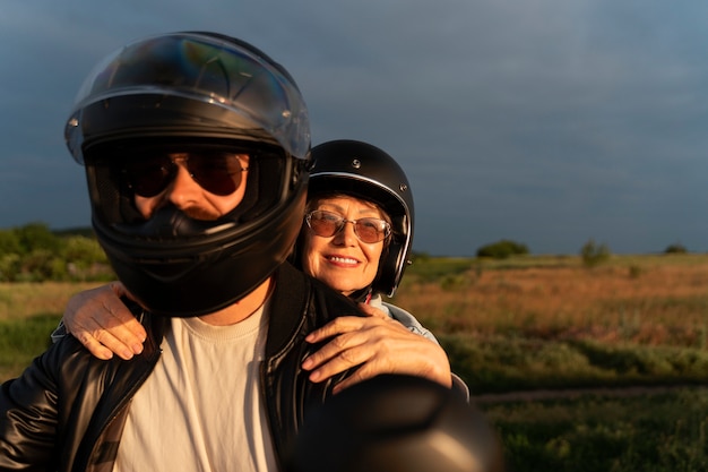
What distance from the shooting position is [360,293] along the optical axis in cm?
319

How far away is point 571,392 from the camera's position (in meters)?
11.0

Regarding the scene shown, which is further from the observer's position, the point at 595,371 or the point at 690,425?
the point at 595,371

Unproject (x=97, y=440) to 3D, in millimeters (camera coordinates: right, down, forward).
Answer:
(-622, 497, 1653)

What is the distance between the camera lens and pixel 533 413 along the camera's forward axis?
873cm

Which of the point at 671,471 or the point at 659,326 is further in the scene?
the point at 659,326

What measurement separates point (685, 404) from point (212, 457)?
8829 millimetres

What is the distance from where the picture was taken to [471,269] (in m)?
49.6

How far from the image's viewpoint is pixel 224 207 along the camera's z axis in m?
1.63

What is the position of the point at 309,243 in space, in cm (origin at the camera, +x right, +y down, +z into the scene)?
(-21, 4, 314)

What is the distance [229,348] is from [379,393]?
103 cm

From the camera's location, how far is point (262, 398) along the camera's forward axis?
1.62m

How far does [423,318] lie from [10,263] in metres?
29.3

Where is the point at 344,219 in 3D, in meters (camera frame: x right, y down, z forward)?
(-0.04, -0.08, 3.15)

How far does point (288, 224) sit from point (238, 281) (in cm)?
20

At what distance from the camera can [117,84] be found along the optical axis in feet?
5.23

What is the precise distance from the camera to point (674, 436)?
24.0ft

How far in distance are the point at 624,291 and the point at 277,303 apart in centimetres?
3008

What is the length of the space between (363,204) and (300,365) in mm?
1676

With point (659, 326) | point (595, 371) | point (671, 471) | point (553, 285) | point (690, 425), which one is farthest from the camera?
point (553, 285)

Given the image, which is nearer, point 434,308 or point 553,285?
point 434,308

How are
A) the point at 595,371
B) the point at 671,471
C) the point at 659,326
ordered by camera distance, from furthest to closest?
the point at 659,326 > the point at 595,371 > the point at 671,471

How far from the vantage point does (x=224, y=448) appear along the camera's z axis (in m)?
1.61
